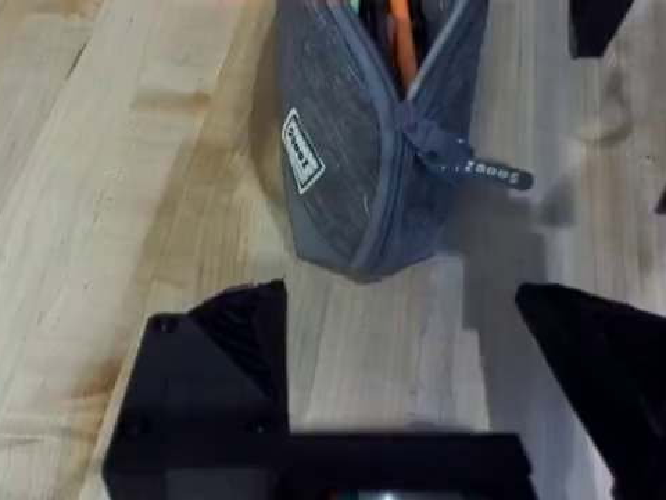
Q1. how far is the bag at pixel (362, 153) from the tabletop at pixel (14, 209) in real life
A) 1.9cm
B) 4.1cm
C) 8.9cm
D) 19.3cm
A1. D

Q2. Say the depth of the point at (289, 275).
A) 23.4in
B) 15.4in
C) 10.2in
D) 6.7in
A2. C

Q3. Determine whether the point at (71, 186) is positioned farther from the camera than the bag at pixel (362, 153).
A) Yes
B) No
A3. A

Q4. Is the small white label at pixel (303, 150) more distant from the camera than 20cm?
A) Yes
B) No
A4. A

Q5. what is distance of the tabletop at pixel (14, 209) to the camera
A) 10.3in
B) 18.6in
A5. A

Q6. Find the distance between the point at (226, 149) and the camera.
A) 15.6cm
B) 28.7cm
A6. B

